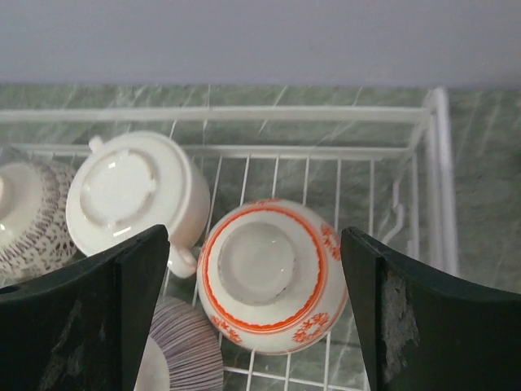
How far do I shift left or right to line up with the dish rack at (409,174)?
[A] left 5.4 inches
[B] right 5.4 inches
B
Give me the fingertip distance to the cream bowl at (272,287).
[A] 2.0 inches
[B] 1.1 inches
A
How far must the jaws travel forward to reach the level of the dish rack at (409,174)?
[A] 4.8 inches
[B] 27.7 inches
[C] 8.6 inches
[D] 15.5 inches
A
